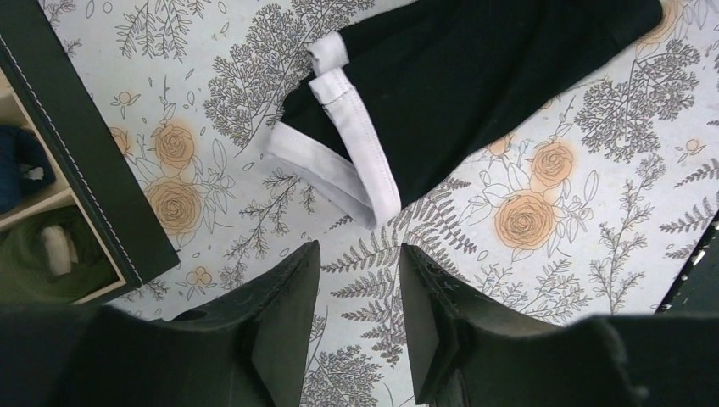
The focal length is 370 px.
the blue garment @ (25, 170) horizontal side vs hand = left
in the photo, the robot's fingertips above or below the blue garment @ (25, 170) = below
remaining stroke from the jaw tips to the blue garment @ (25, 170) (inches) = 2.8
